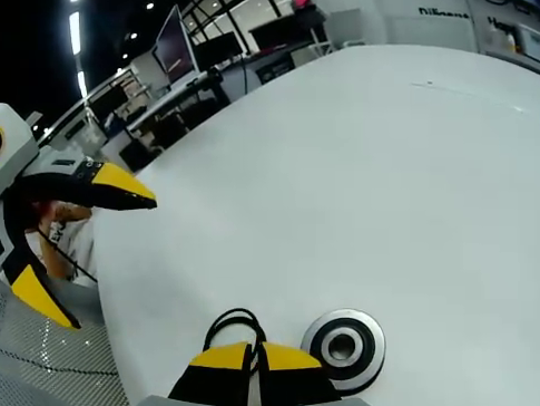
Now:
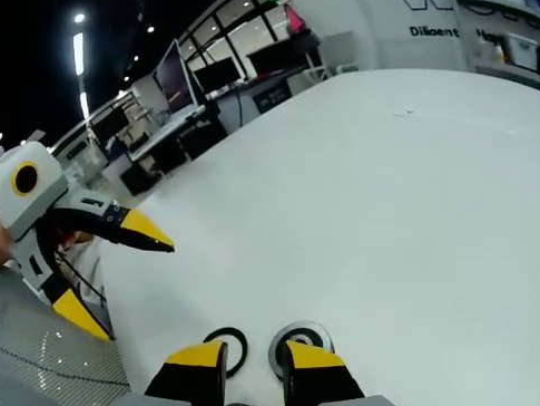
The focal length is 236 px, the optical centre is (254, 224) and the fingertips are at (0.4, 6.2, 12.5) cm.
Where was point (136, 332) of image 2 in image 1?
[126, 319]
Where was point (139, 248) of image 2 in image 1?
[118, 208]
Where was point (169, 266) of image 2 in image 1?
[163, 240]
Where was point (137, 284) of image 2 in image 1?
[127, 263]
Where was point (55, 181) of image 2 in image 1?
[23, 145]
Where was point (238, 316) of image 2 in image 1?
[245, 298]
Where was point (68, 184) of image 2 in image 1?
[40, 149]
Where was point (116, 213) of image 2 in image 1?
[88, 169]
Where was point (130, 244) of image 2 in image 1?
[108, 206]
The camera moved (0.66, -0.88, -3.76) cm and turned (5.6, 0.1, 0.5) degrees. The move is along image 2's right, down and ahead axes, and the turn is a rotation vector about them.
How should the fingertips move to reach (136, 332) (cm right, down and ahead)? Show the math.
In image 1: (126, 319)
Lens distortion: noticeable, but triangulation still works here
Without the rotation = (126, 319) rotated by (-5.6, -0.1, -0.5) degrees = (120, 348)
Shift in x = 120 - 136 = -16 px
Pixels from centre = 120 - 254 = -134 px
Depth = (focal length * move right - pixels from centre * move ahead) / shift = (236 * 0.66 - (-134) * (-3.76)) / (-16) = (155.76 - 503.84) / (-16) = -348.08 / (-16) = 21.8 cm
Right of the camera: about -13.1 cm
Down from the camera: about 12.0 cm
Offset = (right, down, depth) - fingertips = (-13.1, 12.0, 21.8) - (0.4, 6.2, 12.5) = (-13.5, 5.8, 9.3) cm
Between the fingers? no
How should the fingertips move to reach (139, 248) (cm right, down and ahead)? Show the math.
In image 1: (118, 208)
Lens distortion: too large to triangulate
Estimated depth: about 17.4 cm
Right of the camera: about -9.3 cm
Down from the camera: about 1.9 cm
Offset = (right, down, depth) - fingertips = (-9.3, 1.9, 17.4) - (0.4, 6.2, 12.5) = (-9.7, -4.3, 4.9) cm
Between the fingers? no
